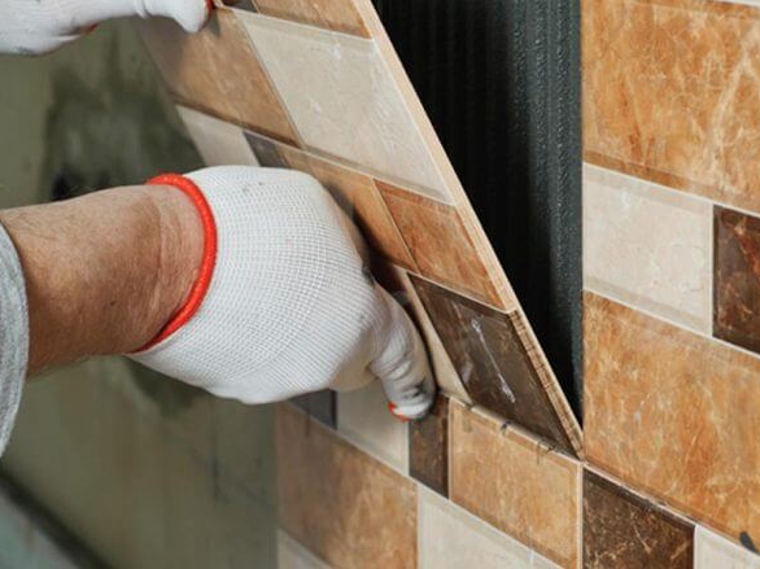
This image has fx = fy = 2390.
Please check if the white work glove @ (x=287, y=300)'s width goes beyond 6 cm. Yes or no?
yes
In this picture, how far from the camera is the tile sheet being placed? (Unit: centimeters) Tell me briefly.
The range from the camera to the tile sheet being placed is 109.9 cm.
